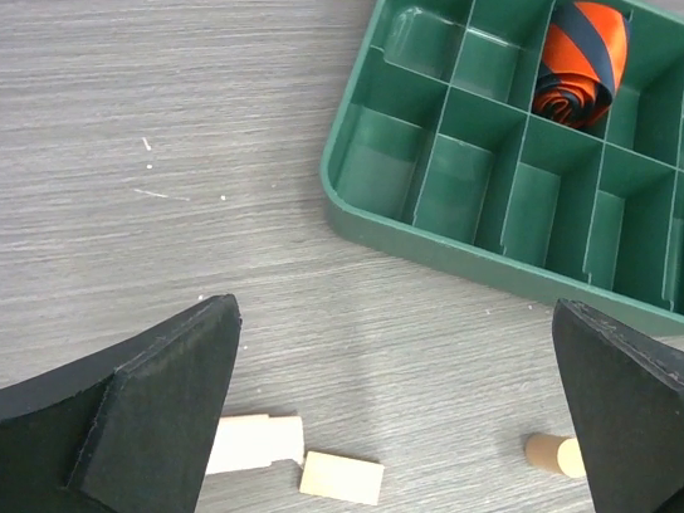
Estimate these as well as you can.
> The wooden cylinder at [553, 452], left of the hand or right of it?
right
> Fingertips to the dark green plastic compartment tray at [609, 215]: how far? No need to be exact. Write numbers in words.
thirty-five centimetres
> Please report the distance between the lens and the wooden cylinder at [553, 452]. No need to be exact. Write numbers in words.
thirty-five centimetres
